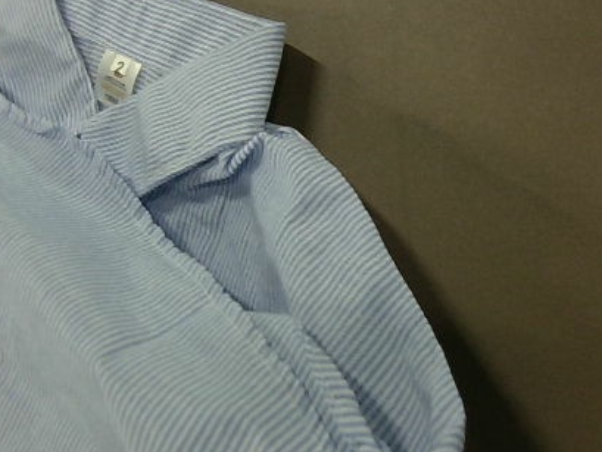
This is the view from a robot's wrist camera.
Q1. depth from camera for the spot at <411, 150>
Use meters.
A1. about 0.247 m

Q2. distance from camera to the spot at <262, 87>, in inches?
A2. about 9.9 in

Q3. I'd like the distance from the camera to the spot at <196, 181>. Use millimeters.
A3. about 263 mm

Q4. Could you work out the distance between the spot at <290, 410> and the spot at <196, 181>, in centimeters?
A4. about 10.9 cm

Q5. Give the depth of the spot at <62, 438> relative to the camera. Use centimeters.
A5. about 24.8 cm

